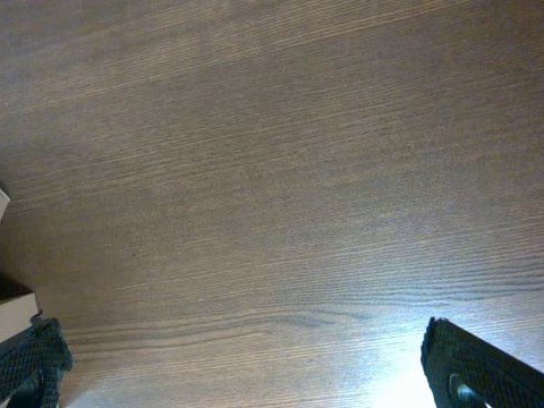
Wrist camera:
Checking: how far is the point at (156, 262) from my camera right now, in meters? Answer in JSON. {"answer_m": 0.372}
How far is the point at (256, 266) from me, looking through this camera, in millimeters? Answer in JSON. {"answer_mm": 368}
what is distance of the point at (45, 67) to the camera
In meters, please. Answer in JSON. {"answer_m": 0.371}
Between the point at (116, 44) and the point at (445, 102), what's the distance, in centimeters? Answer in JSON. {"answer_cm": 33.1}
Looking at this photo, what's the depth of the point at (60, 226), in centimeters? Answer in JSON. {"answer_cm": 37.6}
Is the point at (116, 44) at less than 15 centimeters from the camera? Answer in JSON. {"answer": false}
